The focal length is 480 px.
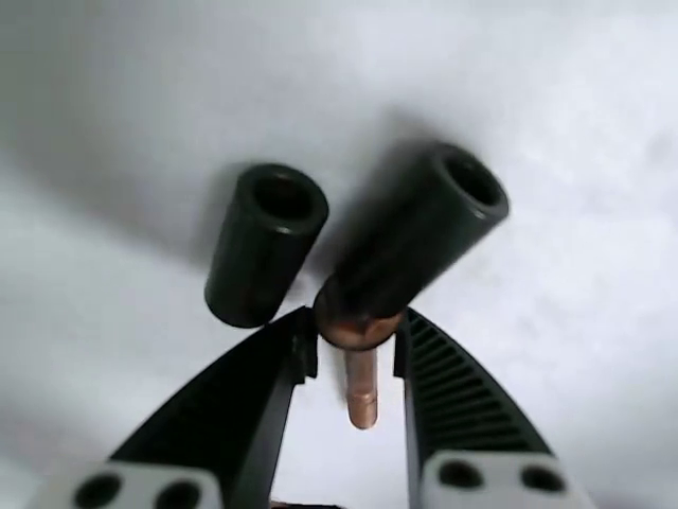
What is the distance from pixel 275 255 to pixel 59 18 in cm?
5.1

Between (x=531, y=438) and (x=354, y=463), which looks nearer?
(x=531, y=438)

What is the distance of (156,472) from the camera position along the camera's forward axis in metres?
0.08

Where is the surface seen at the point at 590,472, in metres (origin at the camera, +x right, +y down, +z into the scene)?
(0.099, 0.085, 0.184)

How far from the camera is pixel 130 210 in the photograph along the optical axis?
0.10 m

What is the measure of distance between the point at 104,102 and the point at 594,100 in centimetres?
8.3

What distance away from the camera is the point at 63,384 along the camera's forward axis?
0.566ft

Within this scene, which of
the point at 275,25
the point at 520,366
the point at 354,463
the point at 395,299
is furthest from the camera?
the point at 354,463

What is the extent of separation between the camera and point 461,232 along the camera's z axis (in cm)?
8.2

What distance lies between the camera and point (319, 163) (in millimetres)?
91

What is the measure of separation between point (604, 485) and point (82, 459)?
23.3 cm

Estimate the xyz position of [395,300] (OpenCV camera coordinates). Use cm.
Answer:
(1.3, 1.0, 9.6)

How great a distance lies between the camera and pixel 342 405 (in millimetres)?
164

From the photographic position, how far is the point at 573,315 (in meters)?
0.12

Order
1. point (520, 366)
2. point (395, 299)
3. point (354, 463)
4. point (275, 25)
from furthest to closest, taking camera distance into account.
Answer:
point (354, 463) > point (520, 366) > point (395, 299) > point (275, 25)

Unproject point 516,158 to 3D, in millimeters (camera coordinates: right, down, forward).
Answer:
(34, -17, 88)

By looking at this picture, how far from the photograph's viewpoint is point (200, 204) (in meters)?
0.10

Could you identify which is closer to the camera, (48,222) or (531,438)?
(531,438)

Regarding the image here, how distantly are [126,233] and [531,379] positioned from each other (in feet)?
0.38

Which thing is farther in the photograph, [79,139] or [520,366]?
[520,366]

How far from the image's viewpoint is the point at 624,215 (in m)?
0.09

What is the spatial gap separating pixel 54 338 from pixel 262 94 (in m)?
0.11
